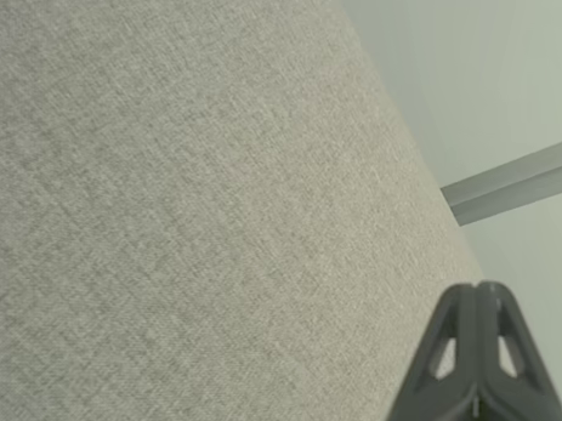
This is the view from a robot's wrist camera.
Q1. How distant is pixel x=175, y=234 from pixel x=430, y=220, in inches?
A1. 8.6

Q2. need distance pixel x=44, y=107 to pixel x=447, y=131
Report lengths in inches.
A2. 23.4

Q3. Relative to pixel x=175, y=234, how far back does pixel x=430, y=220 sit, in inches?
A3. 7.0

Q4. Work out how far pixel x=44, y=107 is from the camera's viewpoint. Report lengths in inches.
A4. 7.4

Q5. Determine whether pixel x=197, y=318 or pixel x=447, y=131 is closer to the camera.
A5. pixel x=197, y=318

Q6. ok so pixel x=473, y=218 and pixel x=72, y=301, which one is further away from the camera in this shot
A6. pixel x=473, y=218

